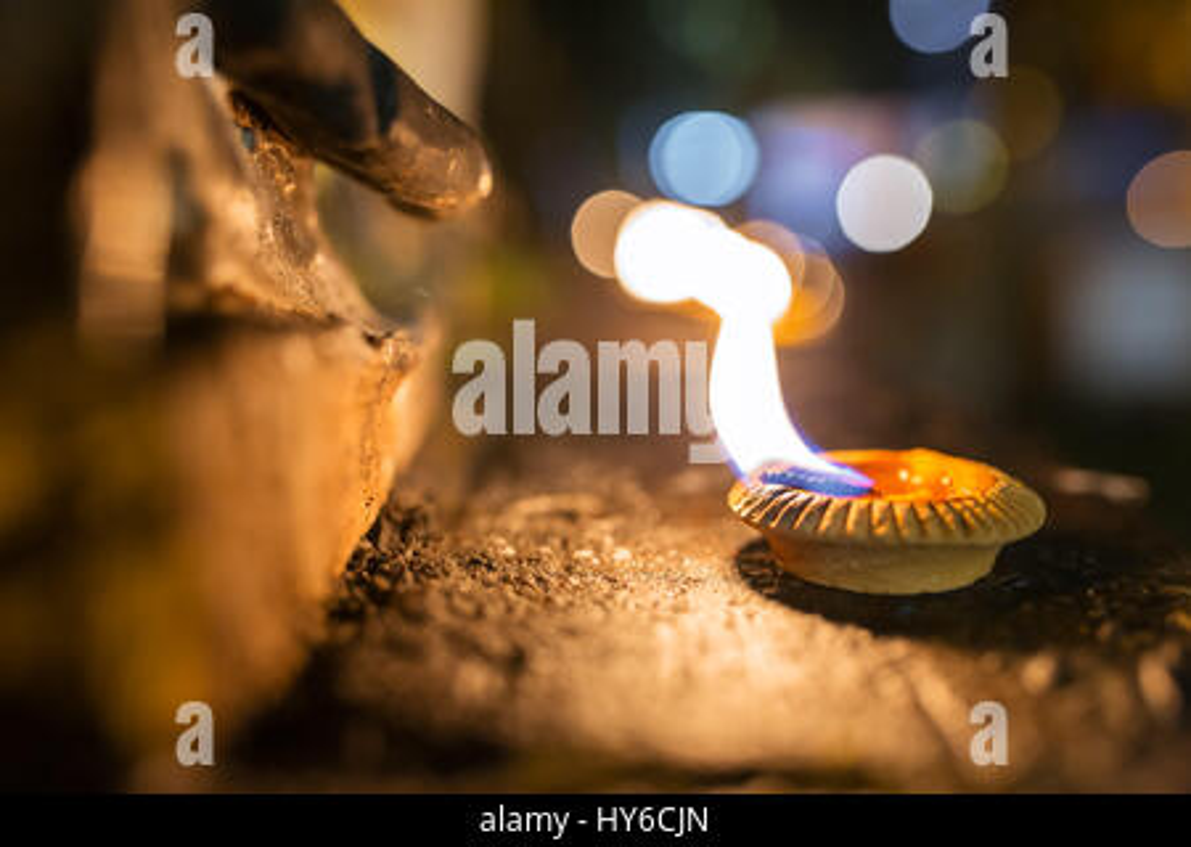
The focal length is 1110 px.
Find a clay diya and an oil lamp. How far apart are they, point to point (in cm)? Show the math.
Clay diya: at (890, 520), depth ≈ 22.4 cm
Oil lamp: at (779, 467), depth ≈ 23.6 cm
Difference across the image ≈ 2.3 cm
Depth difference = 23.6 − 22.4 = 1.2 cm
Straight-line distance = √(difference across the image² + depth difference²) = √(2.3² + 1.2²) = 2.6 cm
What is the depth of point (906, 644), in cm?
22.0
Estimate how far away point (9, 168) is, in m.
0.210
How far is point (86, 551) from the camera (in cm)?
20.6
